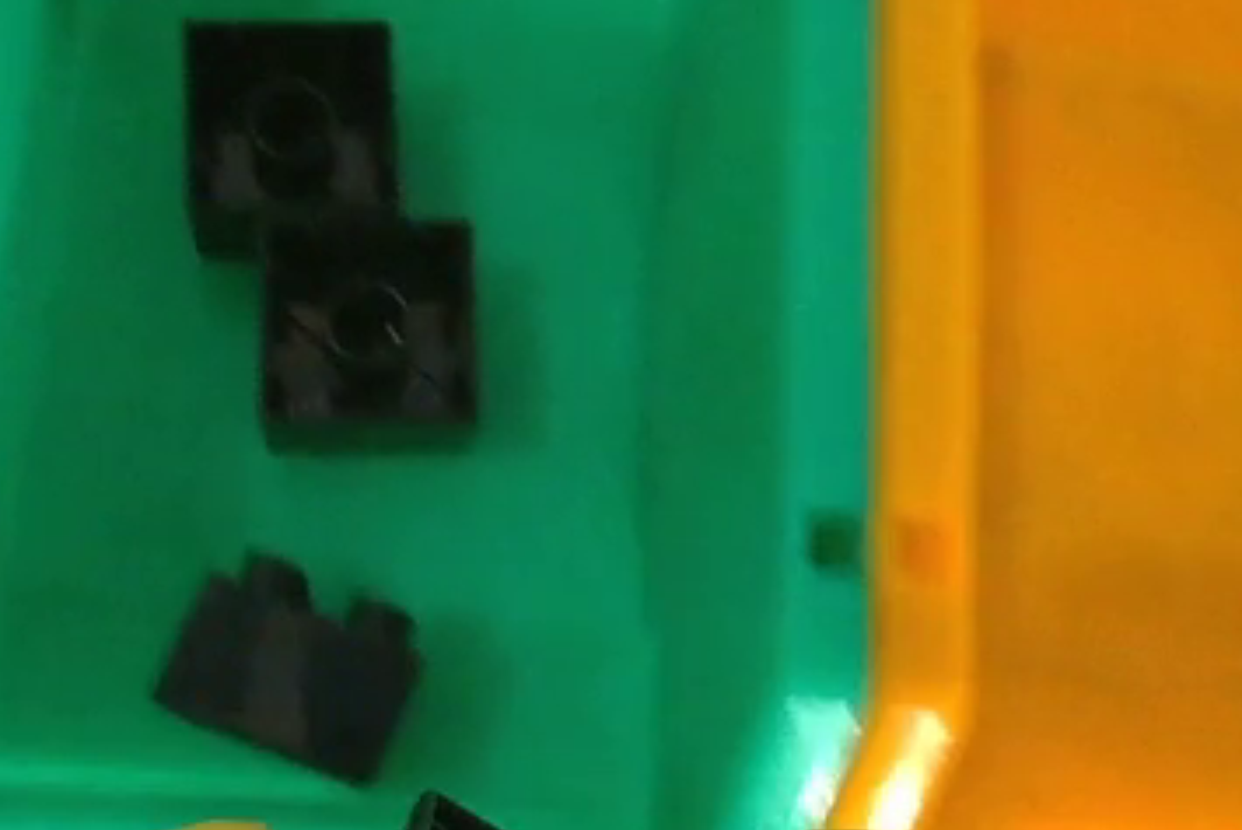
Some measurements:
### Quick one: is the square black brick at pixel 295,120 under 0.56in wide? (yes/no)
No.

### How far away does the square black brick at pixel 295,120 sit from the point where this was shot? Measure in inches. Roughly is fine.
8

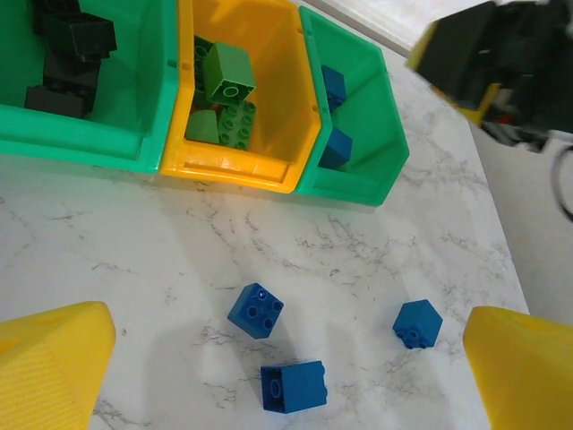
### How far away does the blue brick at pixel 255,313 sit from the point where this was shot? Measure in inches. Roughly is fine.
11

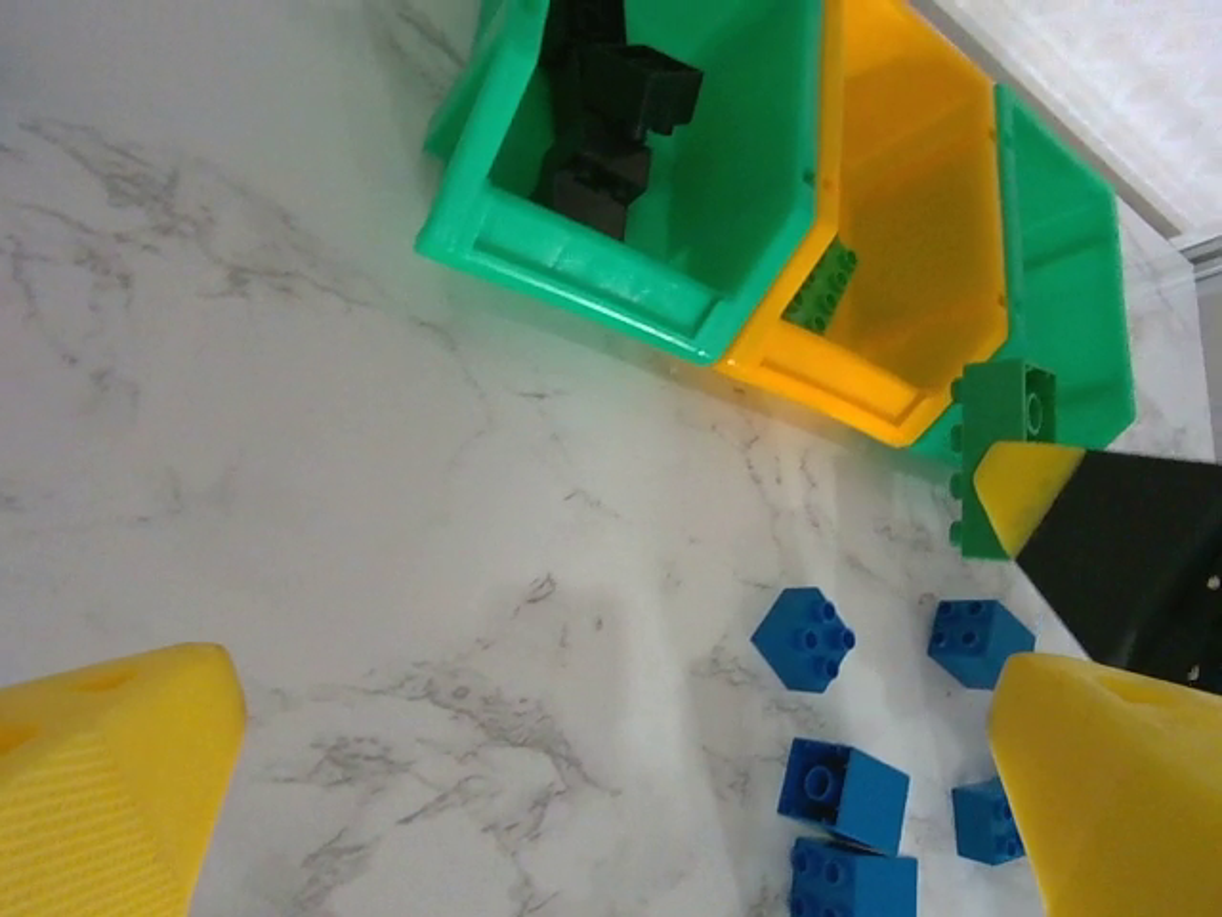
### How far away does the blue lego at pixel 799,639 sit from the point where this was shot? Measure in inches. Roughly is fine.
12

